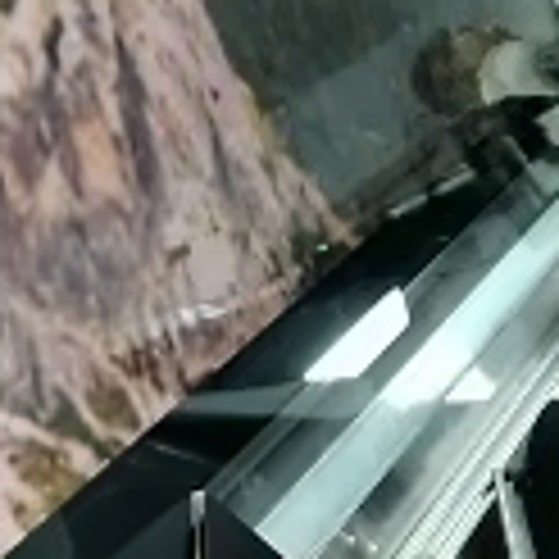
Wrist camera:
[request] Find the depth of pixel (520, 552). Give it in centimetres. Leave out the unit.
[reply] 70
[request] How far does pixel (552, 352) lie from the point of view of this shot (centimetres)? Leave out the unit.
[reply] 78
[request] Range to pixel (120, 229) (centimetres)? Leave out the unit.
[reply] 44
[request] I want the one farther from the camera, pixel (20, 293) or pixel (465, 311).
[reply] pixel (465, 311)
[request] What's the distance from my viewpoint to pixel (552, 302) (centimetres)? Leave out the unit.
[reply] 81
